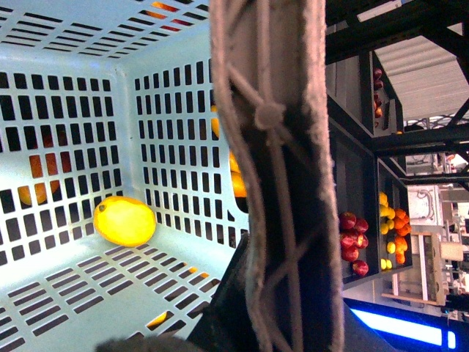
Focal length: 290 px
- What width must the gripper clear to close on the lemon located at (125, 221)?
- approx. 6.7 cm
